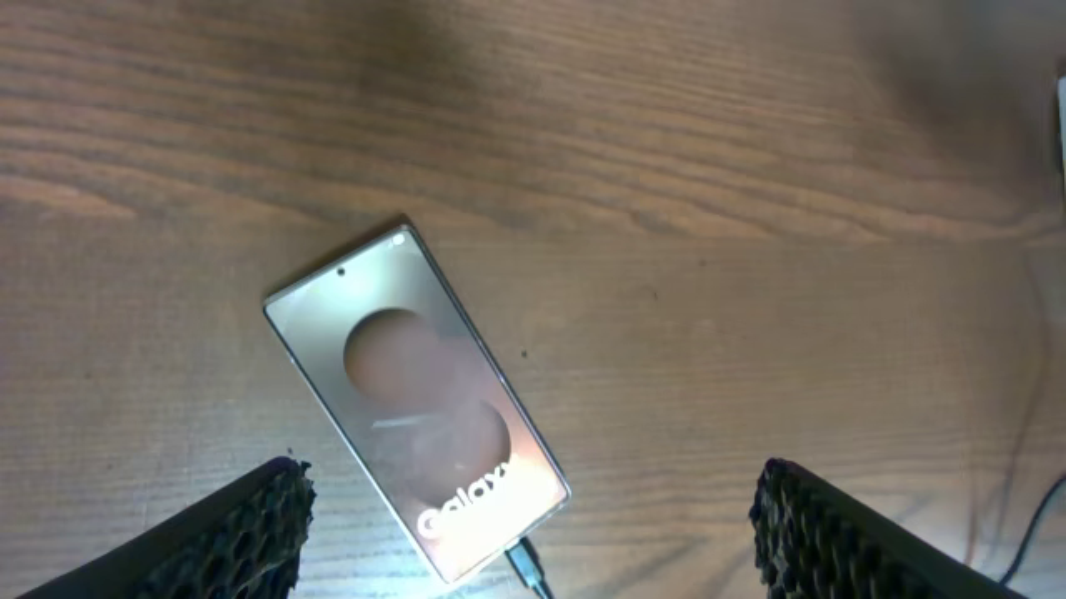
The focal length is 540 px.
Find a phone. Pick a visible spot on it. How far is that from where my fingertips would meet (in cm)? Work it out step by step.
Where the fingertips would meet: at (531, 491), depth: about 9.5 cm
Phone: at (372, 325), depth: about 25.7 cm
Ahead = object depth - fingertip depth = 25.7 - 9.5 = 16.2 cm
Right of the fingertips: about -7.7 cm
Down from the fingertips: about -2.2 cm
Straight-line distance = sqrt(ahead^2 + right^2 + down^2) = sqrt(16.2^2 + (-7.7)^2 + (-2.2)^2) = 18.1 cm
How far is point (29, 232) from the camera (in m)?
0.223
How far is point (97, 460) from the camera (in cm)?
22.7
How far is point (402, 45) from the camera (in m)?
0.277
